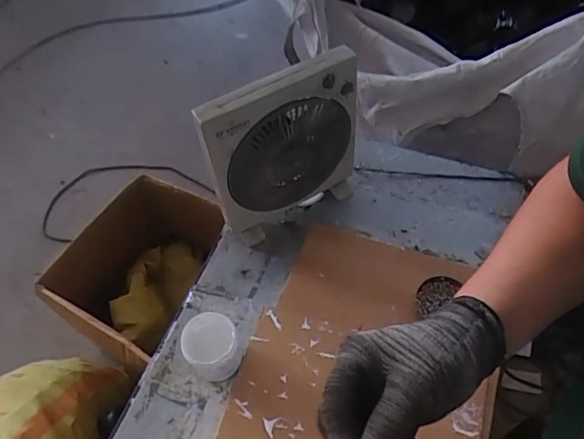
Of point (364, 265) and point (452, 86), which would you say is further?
point (452, 86)

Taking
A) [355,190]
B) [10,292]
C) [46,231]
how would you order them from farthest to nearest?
[46,231] > [10,292] > [355,190]

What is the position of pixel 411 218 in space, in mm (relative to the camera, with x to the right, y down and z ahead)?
(260, -3, 1082)

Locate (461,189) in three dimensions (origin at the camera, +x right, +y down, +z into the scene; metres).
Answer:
(0.377, -0.067, 1.110)

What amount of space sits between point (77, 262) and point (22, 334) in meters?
0.445

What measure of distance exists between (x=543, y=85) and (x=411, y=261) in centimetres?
58.8

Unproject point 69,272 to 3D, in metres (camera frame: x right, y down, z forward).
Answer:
(-0.606, 0.144, 1.363)

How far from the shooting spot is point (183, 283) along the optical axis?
155.0cm

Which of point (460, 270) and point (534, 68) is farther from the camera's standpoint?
point (534, 68)

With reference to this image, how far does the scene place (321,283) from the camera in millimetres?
1006

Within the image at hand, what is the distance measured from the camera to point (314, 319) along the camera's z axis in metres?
0.963

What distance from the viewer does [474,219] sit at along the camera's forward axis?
3.542ft

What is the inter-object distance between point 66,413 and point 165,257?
1.623ft

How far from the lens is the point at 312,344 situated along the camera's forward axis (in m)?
0.936

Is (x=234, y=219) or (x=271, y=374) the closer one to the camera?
(x=271, y=374)

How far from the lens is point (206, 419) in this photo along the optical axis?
88.6cm

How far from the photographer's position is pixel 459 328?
0.365 metres

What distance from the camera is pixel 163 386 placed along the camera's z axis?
0.926 m

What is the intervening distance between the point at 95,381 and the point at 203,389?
0.530 meters

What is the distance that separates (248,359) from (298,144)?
1.360ft

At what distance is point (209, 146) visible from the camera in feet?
2.800

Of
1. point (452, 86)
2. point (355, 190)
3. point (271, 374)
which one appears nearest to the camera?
point (271, 374)

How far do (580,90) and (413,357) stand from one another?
1.197 metres
